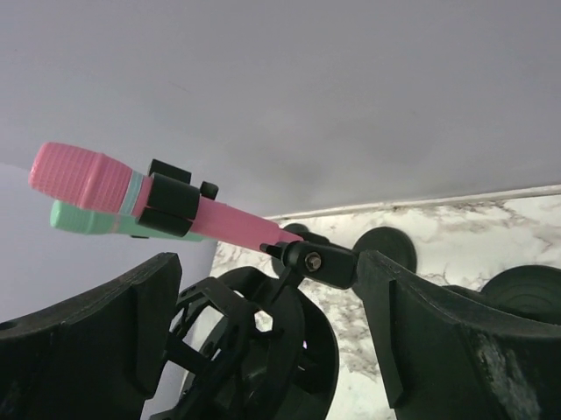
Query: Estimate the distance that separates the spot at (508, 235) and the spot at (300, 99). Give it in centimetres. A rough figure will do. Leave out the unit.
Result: 26
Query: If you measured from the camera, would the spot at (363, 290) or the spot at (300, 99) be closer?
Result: spot at (363, 290)
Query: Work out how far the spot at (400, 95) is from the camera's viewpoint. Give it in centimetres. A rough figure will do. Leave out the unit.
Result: 27
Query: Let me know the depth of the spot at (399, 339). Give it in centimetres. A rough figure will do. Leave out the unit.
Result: 10
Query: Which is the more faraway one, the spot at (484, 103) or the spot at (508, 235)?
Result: spot at (508, 235)
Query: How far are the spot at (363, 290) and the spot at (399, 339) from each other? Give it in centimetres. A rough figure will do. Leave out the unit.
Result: 4
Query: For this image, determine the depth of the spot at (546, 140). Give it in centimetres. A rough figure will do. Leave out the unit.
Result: 28
